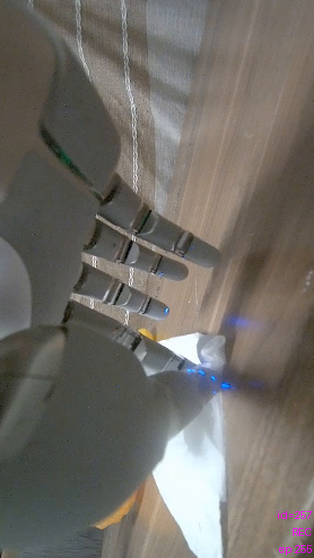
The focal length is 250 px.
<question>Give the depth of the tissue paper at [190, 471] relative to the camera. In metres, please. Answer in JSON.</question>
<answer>{"result_m": 0.15}</answer>
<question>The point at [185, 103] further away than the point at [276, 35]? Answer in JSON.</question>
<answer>{"result": true}</answer>
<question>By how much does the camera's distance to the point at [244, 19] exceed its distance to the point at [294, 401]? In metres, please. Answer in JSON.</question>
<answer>{"result_m": 0.18}</answer>
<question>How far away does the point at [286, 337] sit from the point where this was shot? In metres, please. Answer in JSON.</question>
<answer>{"result_m": 0.10}</answer>
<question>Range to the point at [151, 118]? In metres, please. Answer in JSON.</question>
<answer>{"result_m": 0.72}</answer>
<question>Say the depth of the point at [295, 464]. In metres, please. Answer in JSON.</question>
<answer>{"result_m": 0.08}</answer>
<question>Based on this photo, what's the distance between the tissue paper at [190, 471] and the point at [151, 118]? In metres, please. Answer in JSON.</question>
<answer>{"result_m": 0.80}</answer>
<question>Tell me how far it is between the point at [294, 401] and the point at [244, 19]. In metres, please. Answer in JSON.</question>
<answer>{"result_m": 0.35}</answer>
